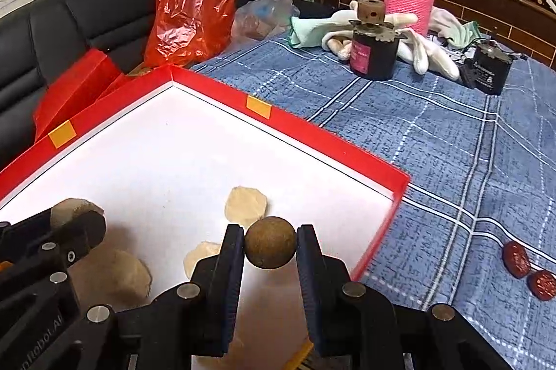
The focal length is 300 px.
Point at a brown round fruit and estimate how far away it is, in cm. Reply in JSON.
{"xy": [271, 241], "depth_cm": 10.7}
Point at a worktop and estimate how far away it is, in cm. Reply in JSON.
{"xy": [479, 162], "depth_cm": 22.1}
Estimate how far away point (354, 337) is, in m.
0.062
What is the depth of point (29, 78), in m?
0.728
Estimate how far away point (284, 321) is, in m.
0.144
